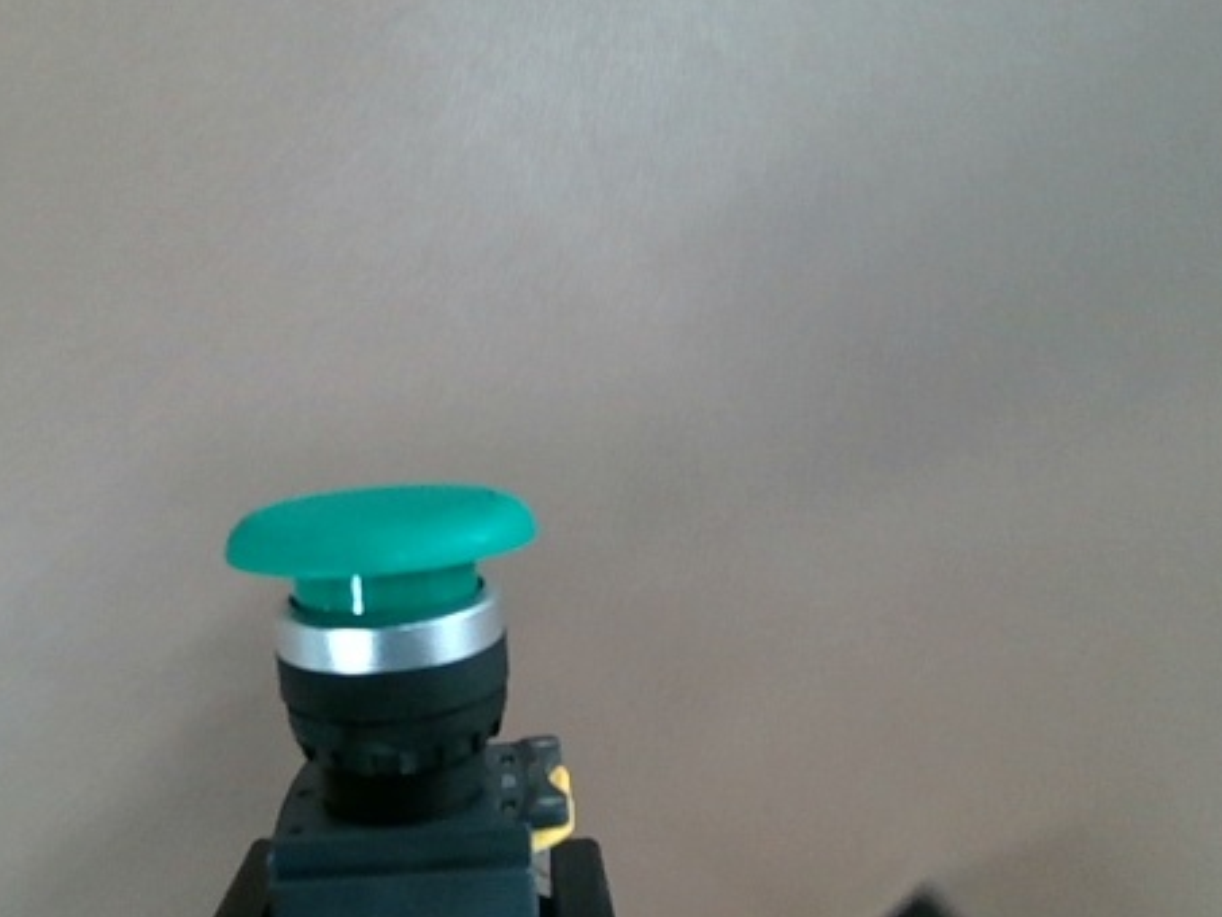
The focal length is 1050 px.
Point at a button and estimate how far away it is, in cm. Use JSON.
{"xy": [379, 535], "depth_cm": 12.5}
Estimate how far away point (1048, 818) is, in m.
0.31
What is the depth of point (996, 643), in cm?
29.7
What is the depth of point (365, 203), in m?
0.27
